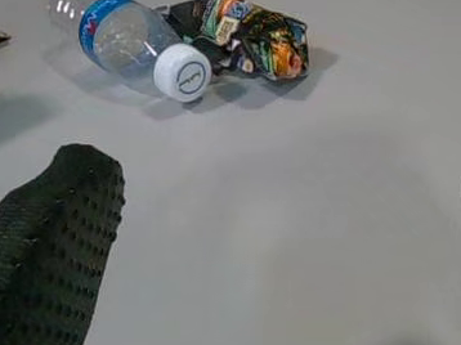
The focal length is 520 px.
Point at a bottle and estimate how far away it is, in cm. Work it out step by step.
Pixel: (126, 37)
Opposite edges: (110, 71), (151, 9)
Apparent size = sqrt((151 - 110)**2 + (71 - 9)**2) = 74 px
Real size ~ 4.6 cm
Distance = focal length * real size / apparent size = 520 * 4.6 / 74 = 32.3 cm
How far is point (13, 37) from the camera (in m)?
0.44
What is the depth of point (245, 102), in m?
0.29
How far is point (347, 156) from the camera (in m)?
0.24
